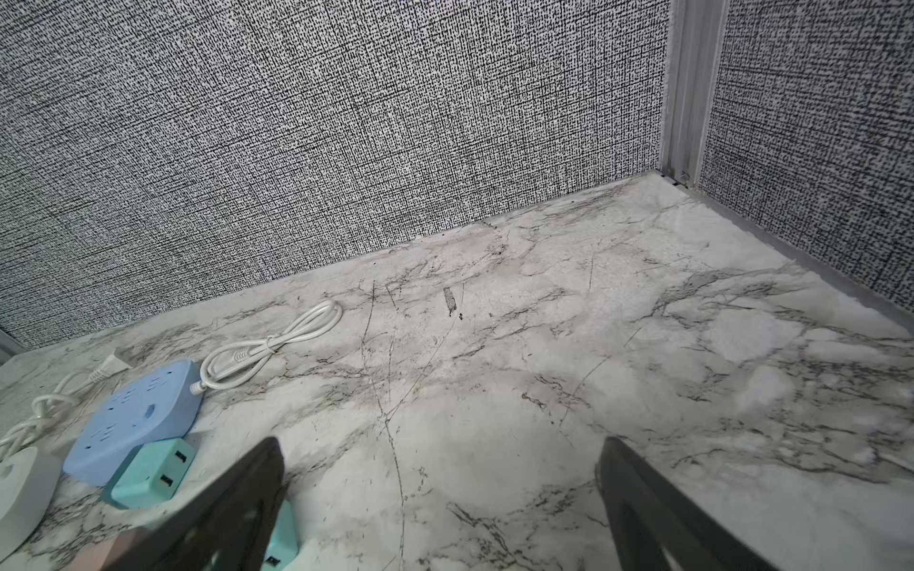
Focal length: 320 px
Operator: From the camera's perspective, if the gripper moves sideways to knock the teal plug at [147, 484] aside, is the gripper side closest to the teal plug its right or left?
Robot: left
Operator: Which direction, left or right, do you sweep the teal plug to get it farther from the gripper, as the camera sees it?
Robot: left
Operator: The blue power strip lands on which side, left or right, if the image is flipped top-to-bottom?
Robot: left
